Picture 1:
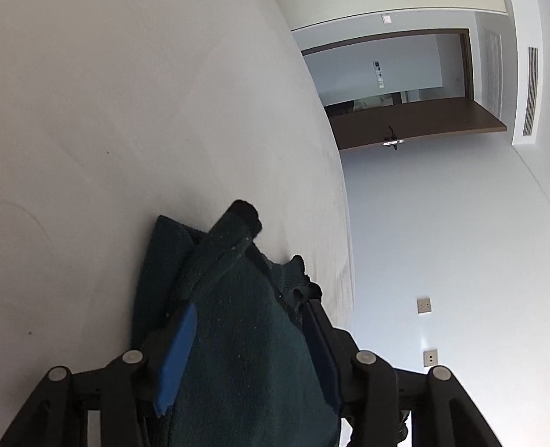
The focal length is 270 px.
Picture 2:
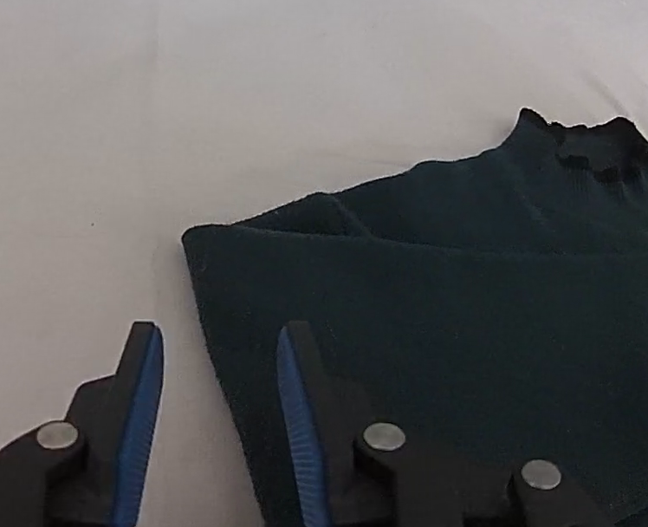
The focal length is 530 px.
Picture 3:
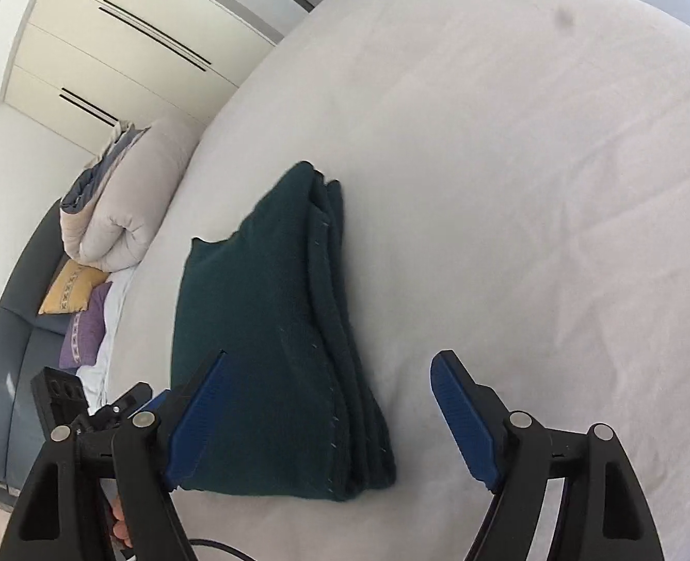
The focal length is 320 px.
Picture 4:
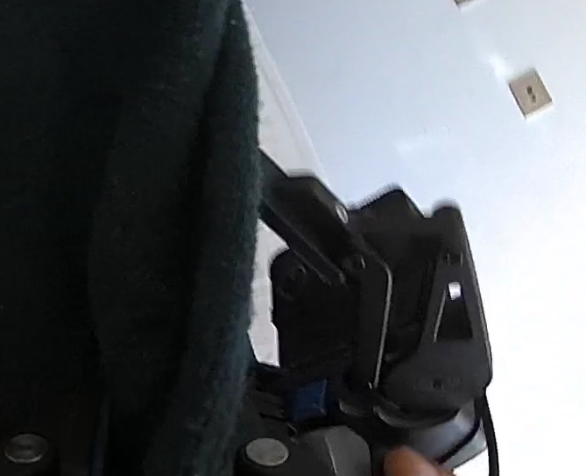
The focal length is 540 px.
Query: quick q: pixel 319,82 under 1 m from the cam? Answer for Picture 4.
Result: No.
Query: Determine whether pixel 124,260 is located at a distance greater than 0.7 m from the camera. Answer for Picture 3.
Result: Yes.
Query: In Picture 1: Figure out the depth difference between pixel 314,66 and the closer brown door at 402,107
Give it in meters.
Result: Pixel 314,66 sits deeper in the scene than the brown door at 402,107, by 0.57 m.
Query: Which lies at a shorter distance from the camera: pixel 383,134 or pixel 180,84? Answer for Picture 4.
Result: Pixel 383,134 and pixel 180,84 differ in depth, and the closer of them is pixel 180,84.
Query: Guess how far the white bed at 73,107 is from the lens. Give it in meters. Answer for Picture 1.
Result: The distance from the camera to the white bed at 73,107 is 0.10 m.
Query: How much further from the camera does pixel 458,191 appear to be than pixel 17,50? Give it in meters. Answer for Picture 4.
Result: The difference in camera distance, pixel 458,191 minus pixel 17,50, is 1.18 m.
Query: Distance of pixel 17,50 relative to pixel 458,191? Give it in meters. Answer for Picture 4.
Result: In the real scene, pixel 458,191 and pixel 17,50 are separated by 1.27 m, point to point.
